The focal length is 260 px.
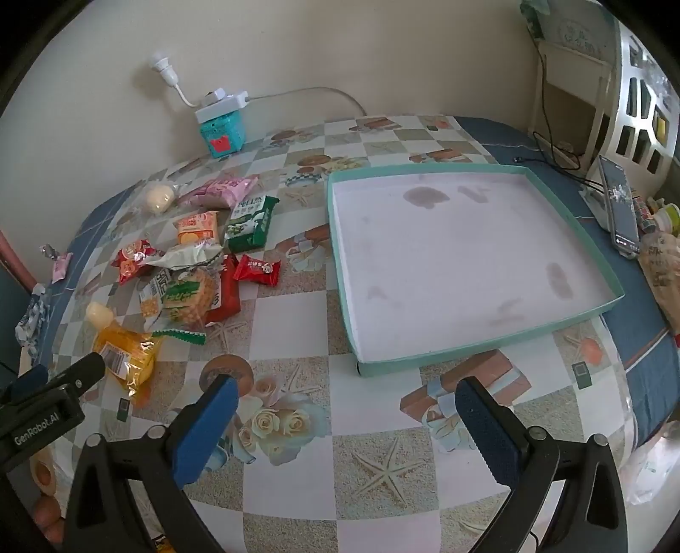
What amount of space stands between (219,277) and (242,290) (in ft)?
0.121

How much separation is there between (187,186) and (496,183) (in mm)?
539

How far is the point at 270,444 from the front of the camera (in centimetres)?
16.2

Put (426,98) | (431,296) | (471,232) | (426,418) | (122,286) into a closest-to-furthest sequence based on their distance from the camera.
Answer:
(426,418) < (431,296) < (471,232) < (122,286) < (426,98)

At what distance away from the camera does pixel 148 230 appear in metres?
0.346

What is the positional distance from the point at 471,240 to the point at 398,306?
115 millimetres

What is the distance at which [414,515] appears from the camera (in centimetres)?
12.2

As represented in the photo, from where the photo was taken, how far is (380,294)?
221 millimetres

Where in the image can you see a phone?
(618, 204)

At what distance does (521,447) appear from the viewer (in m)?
0.052

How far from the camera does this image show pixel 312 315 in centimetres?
22.0

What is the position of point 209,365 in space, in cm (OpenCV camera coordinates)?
(-11.8, 5.7, 20.2)

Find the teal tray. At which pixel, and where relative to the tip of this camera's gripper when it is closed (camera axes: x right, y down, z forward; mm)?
(552, 327), offset (171, -13, 36)

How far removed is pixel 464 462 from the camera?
138 millimetres

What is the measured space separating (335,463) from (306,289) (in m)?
0.149

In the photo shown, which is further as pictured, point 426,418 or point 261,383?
point 261,383

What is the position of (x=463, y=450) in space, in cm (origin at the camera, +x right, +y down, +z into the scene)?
(8.1, 10.2, 14.3)

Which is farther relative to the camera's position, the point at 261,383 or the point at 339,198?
the point at 339,198

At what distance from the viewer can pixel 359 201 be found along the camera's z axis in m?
0.293
